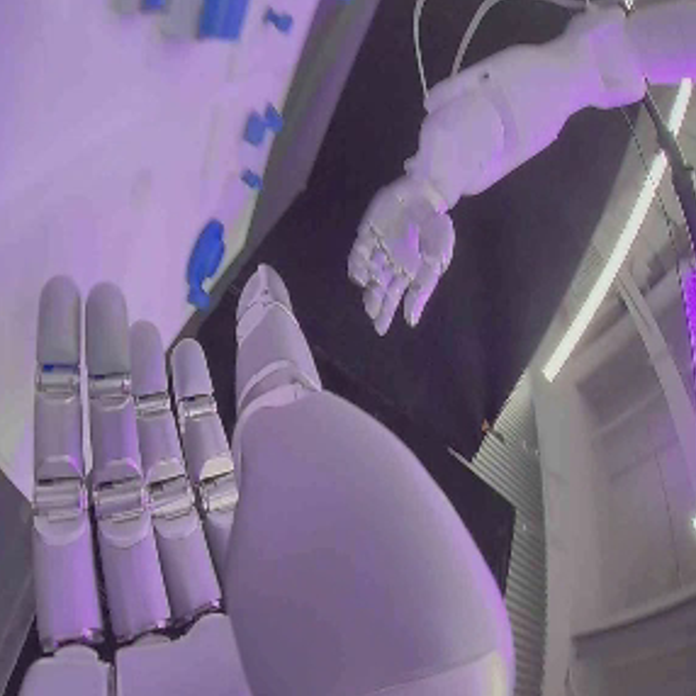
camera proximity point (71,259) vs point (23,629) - point (71,259)
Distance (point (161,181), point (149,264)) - 5.4cm
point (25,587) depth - 15.5cm
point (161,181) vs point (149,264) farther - point (149,264)
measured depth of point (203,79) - 17.2cm
